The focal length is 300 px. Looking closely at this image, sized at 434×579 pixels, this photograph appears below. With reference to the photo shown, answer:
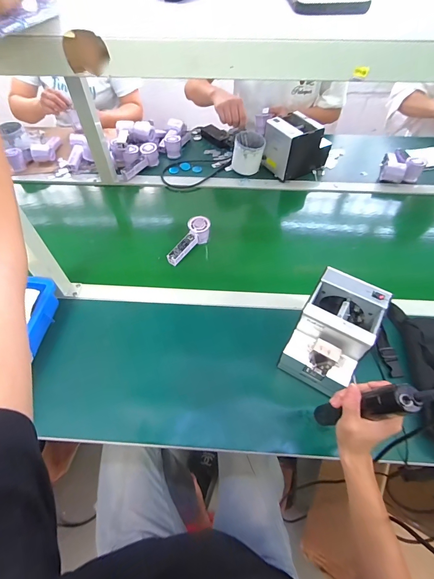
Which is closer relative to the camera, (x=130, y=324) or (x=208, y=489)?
(x=130, y=324)

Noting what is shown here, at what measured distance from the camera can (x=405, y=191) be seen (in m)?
1.016

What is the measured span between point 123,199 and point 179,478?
901 mm

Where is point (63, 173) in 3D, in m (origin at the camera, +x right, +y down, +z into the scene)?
(-0.531, -0.402, 1.048)

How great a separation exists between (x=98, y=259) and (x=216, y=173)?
20.73 inches

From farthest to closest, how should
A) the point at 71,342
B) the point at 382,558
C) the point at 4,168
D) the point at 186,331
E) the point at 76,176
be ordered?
the point at 76,176 > the point at 186,331 > the point at 71,342 > the point at 382,558 > the point at 4,168

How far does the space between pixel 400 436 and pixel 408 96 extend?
4.628ft

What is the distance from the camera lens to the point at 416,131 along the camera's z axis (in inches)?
53.44

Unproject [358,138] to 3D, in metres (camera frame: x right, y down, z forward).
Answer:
(0.660, -0.703, 1.411)

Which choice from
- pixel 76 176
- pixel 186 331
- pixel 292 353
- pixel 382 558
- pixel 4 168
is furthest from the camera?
pixel 76 176

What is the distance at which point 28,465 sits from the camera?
18.8cm

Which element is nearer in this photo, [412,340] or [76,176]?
[412,340]

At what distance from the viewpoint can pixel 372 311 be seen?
0.555 m

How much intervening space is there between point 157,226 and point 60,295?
1.908 ft

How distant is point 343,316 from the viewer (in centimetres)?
55.4

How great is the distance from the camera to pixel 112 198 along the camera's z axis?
1.052m

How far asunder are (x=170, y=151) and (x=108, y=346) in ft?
2.388

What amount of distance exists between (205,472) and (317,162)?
3.831 feet

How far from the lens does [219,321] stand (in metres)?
0.762

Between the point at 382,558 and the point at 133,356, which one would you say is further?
the point at 133,356

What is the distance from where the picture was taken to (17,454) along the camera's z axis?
0.596 feet

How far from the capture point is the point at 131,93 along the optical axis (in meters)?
1.365

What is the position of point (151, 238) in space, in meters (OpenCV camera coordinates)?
(-0.262, -0.206, 1.215)
